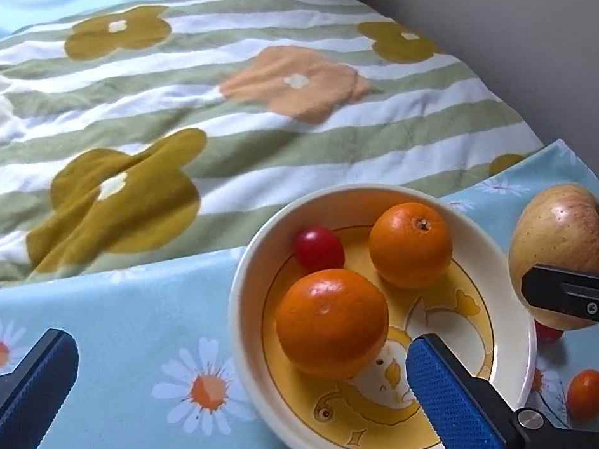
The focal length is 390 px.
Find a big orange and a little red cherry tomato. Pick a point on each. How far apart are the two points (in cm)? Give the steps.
Big orange: pixel (333, 323), depth ≈ 18.5 cm
Little red cherry tomato: pixel (319, 247), depth ≈ 24.4 cm
Gap in the image plane ≈ 3.4 cm
Depth gap = 24.4 − 18.5 = 5.9 cm
Straight-line distance = √(gap in the image plane² + depth gap²) = √(3.4² + 5.9²) = 6.8 cm
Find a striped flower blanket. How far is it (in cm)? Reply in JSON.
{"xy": [119, 138], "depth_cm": 62.4}
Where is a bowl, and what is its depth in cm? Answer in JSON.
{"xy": [253, 315], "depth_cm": 22.4}
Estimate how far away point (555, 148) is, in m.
0.365
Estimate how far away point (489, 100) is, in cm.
67.8
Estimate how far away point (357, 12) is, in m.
0.998
